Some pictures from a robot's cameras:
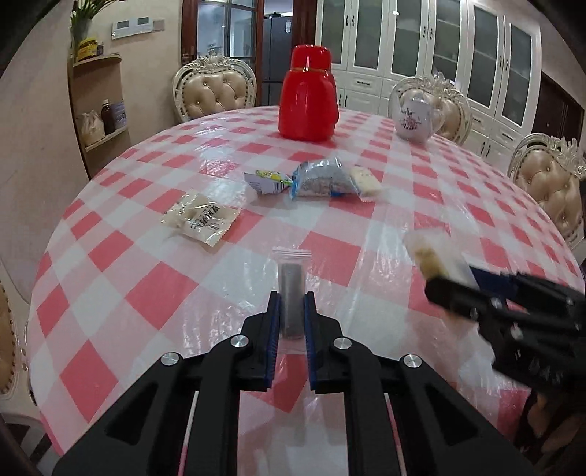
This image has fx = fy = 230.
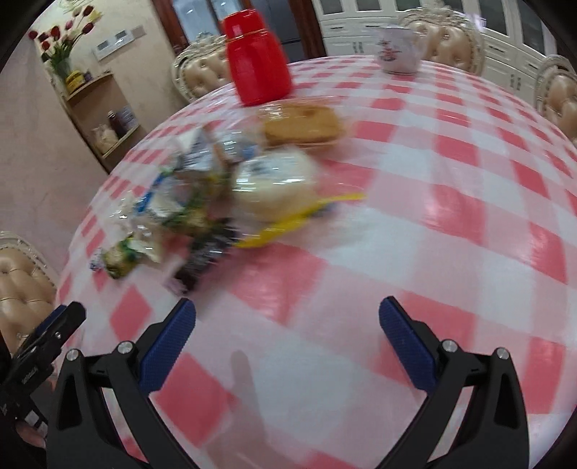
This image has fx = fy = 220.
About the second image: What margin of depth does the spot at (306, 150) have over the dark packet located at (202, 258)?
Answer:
That's about 93mm.
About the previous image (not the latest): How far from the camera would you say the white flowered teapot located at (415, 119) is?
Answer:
527mm or so.
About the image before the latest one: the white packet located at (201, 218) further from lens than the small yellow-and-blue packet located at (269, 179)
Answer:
nope
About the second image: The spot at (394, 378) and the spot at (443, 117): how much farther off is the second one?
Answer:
Something like 145mm.
